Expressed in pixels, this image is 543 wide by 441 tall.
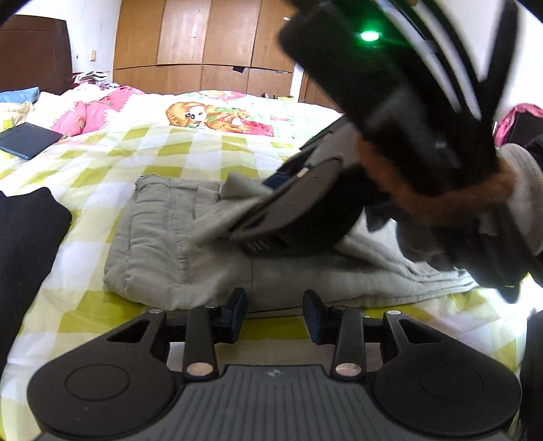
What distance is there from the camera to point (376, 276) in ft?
0.570

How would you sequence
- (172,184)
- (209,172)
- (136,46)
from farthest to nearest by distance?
(136,46) > (209,172) > (172,184)

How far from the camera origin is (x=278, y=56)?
186.4 cm

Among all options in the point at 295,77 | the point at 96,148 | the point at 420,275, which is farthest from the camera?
the point at 295,77

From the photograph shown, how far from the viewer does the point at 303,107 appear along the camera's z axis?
41.27 inches

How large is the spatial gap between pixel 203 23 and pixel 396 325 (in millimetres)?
2404

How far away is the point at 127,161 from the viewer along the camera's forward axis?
342 mm

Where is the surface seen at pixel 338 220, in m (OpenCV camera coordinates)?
(0.026, -0.006, 0.102)

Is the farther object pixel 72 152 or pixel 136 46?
pixel 136 46

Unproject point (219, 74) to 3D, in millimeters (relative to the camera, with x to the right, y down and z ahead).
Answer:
(-475, -1394, 1859)

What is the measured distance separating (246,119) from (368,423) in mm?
737

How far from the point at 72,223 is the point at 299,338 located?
0.257 meters

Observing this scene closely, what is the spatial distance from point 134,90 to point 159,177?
110.2 centimetres

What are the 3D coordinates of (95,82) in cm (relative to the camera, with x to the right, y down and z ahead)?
(-108.9, -93.1, 105.0)

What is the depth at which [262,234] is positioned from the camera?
0.377 feet

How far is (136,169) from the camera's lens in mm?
323

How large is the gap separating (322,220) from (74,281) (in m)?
0.200

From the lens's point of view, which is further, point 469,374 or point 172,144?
point 172,144

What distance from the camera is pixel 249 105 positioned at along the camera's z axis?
954mm

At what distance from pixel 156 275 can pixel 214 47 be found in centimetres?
227.1

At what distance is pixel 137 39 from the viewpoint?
4.763 ft

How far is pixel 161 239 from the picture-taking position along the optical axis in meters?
0.193

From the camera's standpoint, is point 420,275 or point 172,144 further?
point 172,144
